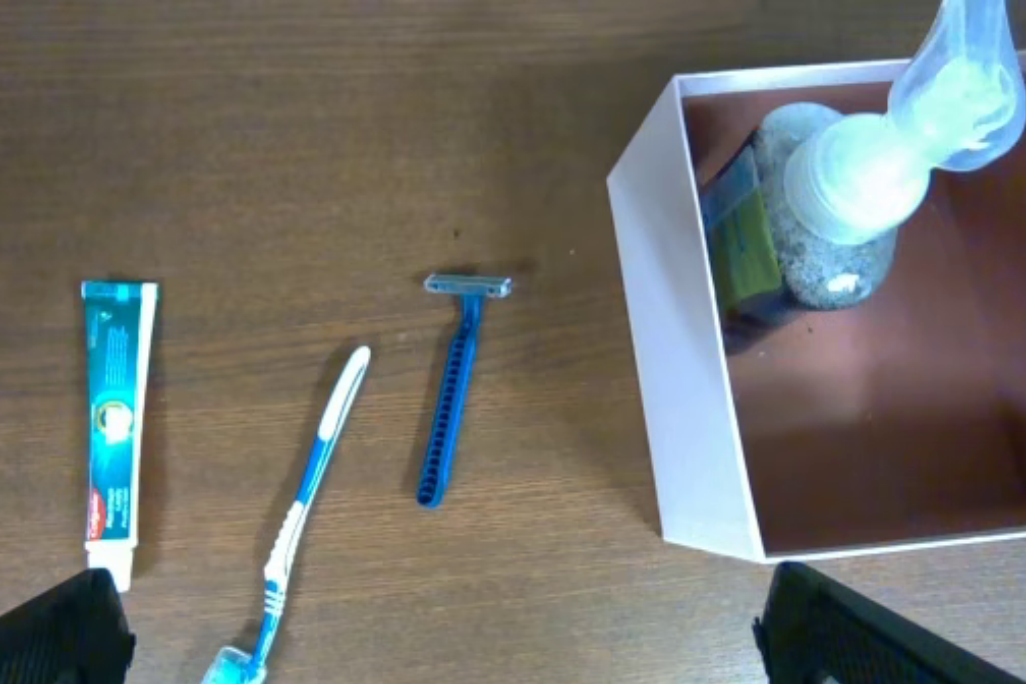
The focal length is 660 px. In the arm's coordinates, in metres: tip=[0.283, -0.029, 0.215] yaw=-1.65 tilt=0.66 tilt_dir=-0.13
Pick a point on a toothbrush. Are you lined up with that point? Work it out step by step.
Toothbrush: pixel (237, 672)
Where the gripper would land if lowered straight down: (429, 531)
Offset right in the picture ≈ -0.084 m
Offset up in the picture ≈ -0.061 m
Picture right, in the arm's axes = (cos(yaw), sin(yaw)) = (cos(-1.65), sin(-1.65)) = (-0.079, -0.997)
Picture up, in the arm's axes = (-sin(yaw), cos(yaw)) = (0.997, -0.079)
Move = offset right × picture right + offset up × picture up = -0.084 × (-0.079, -0.997) + (-0.061) × (0.997, -0.079) = (-0.054, 0.089) m
Target = tip + move = (0.283, -0.029) + (-0.054, 0.089) = (0.229, 0.060) m
Distance to move = √((-0.054)² + 0.089²) = 0.104 m
Lined up (within 0.02 m)? 0.104 ≥ 0.02, so no
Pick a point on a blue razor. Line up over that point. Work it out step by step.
Blue razor: pixel (473, 288)
Where the gripper would land if lowered straight down: (429, 531)
Offset right in the picture ≈ 0.021 m
Offset up in the picture ≈ 0.118 m
Picture right, in the arm's axes = (cos(yaw), sin(yaw)) = (cos(-1.65), sin(-1.65)) = (-0.079, -0.997)
Picture up, in the arm's axes = (-sin(yaw), cos(yaw)) = (0.997, -0.079)
Move = offset right × picture right + offset up × picture up = 0.021 × (-0.079, -0.997) + 0.118 × (0.997, -0.079) = (0.116, -0.030) m
Target = tip + move = (0.283, -0.029) + (0.116, -0.030) = (0.399, -0.059) m
Distance to move = √(0.116² + (-0.030)²) = 0.120 m
Already lined up (within 0.02 m)? 0.120 ≥ 0.02, so no
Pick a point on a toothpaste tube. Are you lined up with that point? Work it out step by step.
Toothpaste tube: pixel (119, 302)
Where the gripper would land if lowered straight down: (429, 531)
Offset right in the picture ≈ -0.151 m
Offset up in the picture ≈ 0.107 m
Picture right, in the arm's axes = (cos(yaw), sin(yaw)) = (cos(-1.65), sin(-1.65)) = (-0.079, -0.997)
Picture up, in the arm's axes = (-sin(yaw), cos(yaw)) = (0.997, -0.079)
Move = offset right × picture right + offset up × picture up = -0.151 × (-0.079, -0.997) + 0.107 × (0.997, -0.079) = (0.119, 0.142) m
Target = tip + move = (0.283, -0.029) + (0.119, 0.142) = (0.402, 0.113) m
Distance to move = √(0.119² + 0.142²) = 0.185 m
Lined up (within 0.02 m)? 0.185 ≥ 0.02, so no
